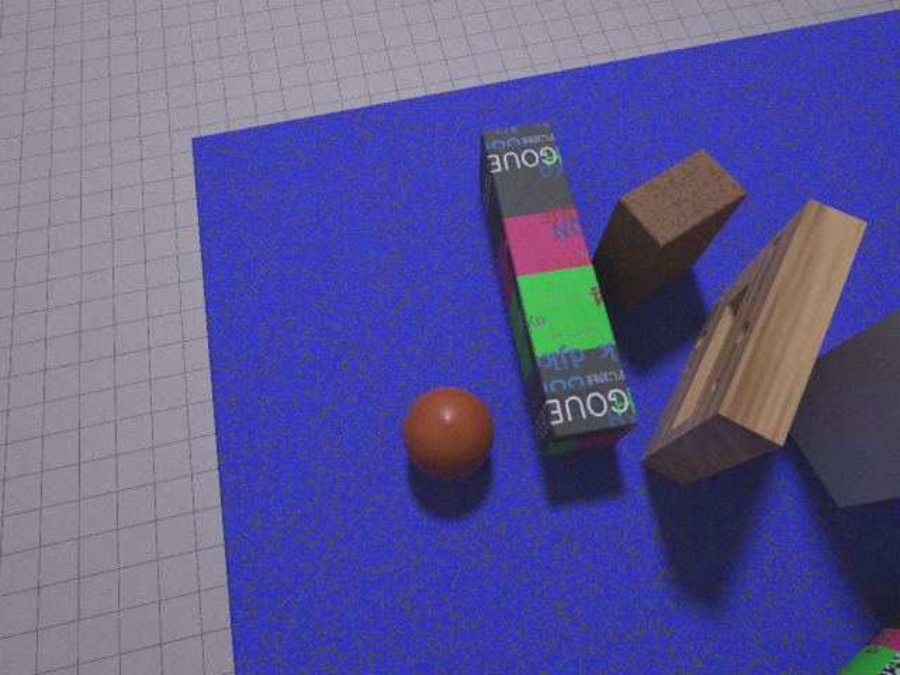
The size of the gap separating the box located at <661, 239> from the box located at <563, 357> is 0.011 metres.
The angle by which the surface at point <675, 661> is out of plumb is 90°.
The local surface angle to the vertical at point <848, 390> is 0°.
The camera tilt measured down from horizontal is 68°.
